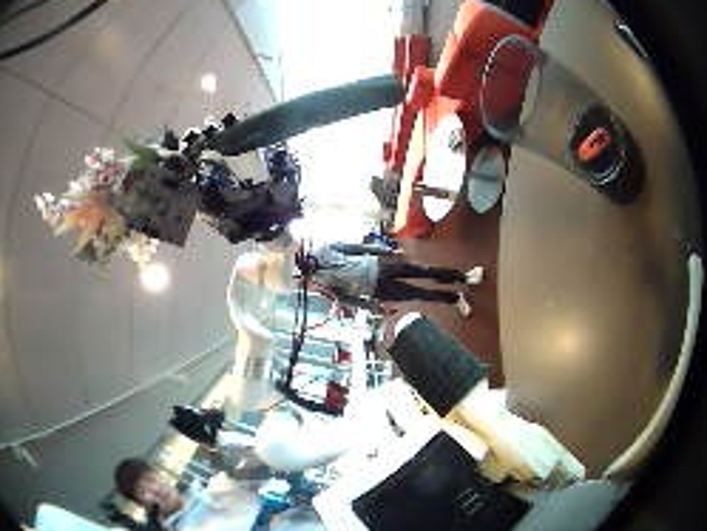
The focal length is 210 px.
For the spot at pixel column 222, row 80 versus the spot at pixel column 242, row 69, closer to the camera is the spot at pixel column 222, row 80.
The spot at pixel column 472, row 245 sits 1.9 metres from the camera.
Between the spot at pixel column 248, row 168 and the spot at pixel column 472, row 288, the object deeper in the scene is the spot at pixel column 472, row 288.
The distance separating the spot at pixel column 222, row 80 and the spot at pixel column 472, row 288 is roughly 3.8 metres.
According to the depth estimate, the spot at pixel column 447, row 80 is 1.2 metres from the camera.
